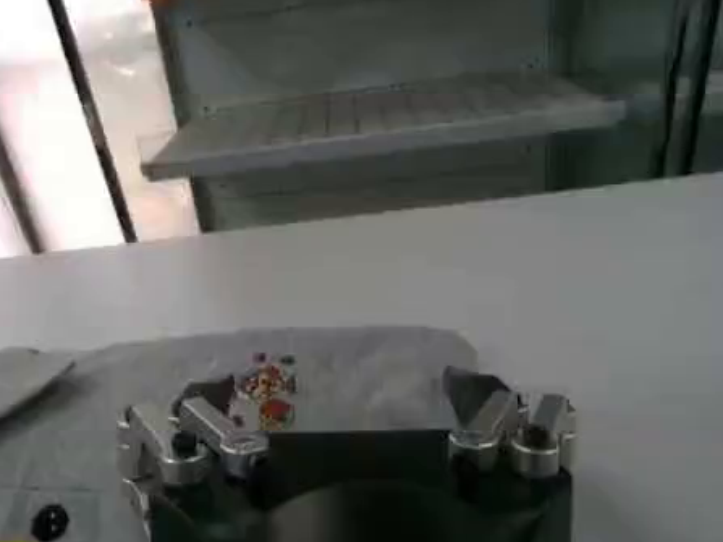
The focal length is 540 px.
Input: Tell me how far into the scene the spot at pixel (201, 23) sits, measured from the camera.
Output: approximately 124.1 centimetres
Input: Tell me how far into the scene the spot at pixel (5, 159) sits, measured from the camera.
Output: approximately 162.3 centimetres
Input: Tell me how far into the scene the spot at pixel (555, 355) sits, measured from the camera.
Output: approximately 29.5 centimetres
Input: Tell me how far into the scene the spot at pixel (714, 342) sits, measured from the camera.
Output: approximately 29.1 centimetres
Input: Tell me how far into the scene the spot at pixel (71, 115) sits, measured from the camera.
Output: approximately 155.8 centimetres
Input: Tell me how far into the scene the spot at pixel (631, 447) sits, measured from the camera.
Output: approximately 23.5 centimetres
